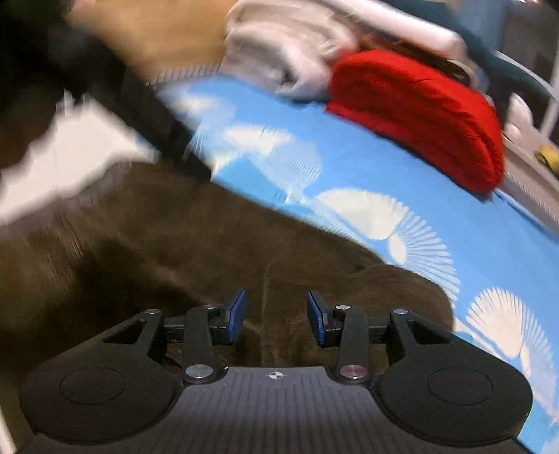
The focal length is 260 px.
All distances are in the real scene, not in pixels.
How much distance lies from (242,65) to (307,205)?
2.853 ft

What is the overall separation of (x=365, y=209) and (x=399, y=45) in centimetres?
62.5

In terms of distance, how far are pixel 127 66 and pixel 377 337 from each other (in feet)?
0.575

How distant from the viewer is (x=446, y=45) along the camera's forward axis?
1.568 feet

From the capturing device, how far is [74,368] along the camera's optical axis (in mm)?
46

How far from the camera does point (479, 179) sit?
1.764 ft

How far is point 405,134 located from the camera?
2.135 feet

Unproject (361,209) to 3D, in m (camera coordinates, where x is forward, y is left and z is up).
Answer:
(0.418, -0.144, 0.041)

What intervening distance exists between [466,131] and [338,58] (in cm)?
47.1

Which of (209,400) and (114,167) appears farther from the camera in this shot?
(114,167)

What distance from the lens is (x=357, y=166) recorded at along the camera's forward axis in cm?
52.3

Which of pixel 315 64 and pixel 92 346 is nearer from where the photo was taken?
pixel 92 346

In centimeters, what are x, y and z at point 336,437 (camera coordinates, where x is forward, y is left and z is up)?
(3.7, -1.2, -3.8)

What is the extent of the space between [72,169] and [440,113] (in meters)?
0.870

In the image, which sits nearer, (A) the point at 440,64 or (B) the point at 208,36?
(A) the point at 440,64

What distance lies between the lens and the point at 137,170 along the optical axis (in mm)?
332

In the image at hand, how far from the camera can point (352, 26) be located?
64.8 centimetres

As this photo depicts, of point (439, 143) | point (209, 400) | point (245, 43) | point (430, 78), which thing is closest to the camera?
point (209, 400)

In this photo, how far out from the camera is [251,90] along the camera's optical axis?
2.655ft

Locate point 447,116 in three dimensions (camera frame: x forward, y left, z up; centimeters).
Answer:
(51.5, -44.1, 30.3)

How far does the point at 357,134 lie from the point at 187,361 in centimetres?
71.3

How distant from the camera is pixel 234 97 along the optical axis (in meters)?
0.739

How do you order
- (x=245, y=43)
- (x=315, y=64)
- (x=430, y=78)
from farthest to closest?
1. (x=245, y=43)
2. (x=315, y=64)
3. (x=430, y=78)
